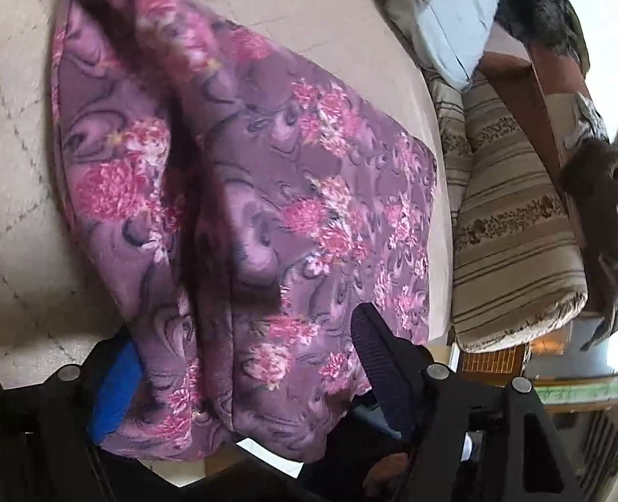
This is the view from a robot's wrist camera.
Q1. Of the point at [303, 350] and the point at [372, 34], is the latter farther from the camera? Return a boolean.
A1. true

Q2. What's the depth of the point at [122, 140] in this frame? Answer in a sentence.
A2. From the lens, the point at [122, 140] is about 0.089 meters away.

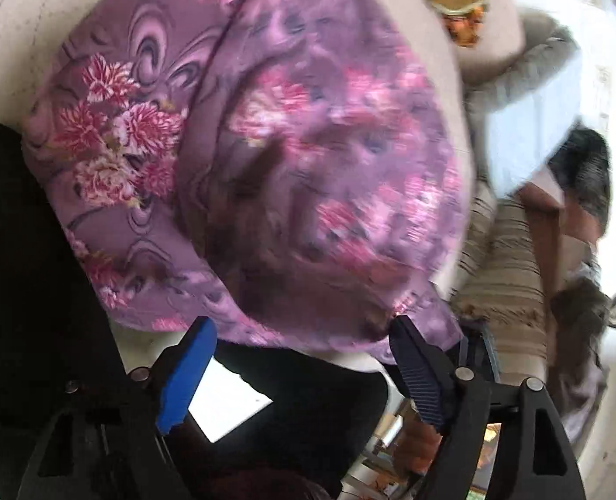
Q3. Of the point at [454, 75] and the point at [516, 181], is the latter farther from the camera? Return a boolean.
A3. true

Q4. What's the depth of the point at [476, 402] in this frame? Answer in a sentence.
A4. From the lens, the point at [476, 402] is about 0.055 meters away.

